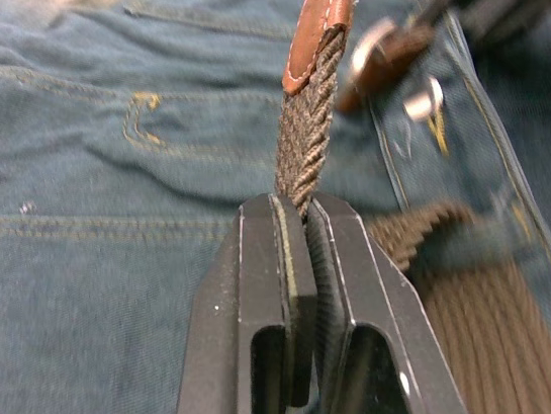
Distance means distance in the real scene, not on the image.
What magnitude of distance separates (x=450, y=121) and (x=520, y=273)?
65 mm

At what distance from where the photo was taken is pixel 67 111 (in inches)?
8.84

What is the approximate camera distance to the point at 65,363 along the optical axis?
5.87 inches

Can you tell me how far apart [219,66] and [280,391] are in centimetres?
20.3

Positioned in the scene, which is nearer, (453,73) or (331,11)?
(331,11)

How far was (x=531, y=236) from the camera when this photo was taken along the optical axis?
141 millimetres

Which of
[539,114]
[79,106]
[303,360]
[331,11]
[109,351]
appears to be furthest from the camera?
[79,106]

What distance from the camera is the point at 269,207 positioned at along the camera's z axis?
83 millimetres

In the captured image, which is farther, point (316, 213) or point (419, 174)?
point (419, 174)

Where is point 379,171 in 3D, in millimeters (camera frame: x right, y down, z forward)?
(45, -16, 174)

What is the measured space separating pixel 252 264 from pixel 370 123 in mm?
140

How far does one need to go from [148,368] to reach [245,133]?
0.11 meters

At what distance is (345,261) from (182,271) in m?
0.11

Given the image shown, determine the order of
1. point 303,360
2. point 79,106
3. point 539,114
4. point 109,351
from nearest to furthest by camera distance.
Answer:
point 303,360, point 109,351, point 539,114, point 79,106

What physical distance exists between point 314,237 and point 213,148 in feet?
0.42

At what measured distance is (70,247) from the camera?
17.7 centimetres

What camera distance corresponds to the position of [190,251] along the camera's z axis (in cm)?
16.9

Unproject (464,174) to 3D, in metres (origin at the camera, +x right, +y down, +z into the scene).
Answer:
(0.074, -0.013, 0.156)

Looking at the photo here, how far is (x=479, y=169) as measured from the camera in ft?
0.50

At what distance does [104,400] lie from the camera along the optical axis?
14.0cm

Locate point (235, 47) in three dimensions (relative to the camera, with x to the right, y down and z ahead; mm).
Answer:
(-25, -98, 242)

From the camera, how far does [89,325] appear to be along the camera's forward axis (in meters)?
0.16
